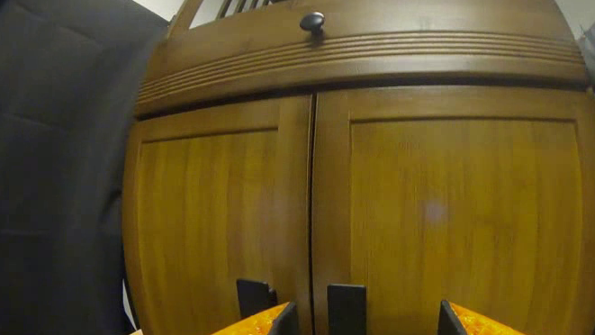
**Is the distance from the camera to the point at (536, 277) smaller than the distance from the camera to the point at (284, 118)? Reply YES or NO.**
YES

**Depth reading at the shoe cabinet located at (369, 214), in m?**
Roughly 0.225 m from the viewpoint.

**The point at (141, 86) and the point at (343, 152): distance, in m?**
About 0.323 m apart.

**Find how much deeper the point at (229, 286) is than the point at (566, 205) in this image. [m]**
0.108 m.

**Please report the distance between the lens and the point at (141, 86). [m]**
It's roughly 0.368 m from the lens.

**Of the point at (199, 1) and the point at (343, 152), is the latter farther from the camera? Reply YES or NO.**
NO

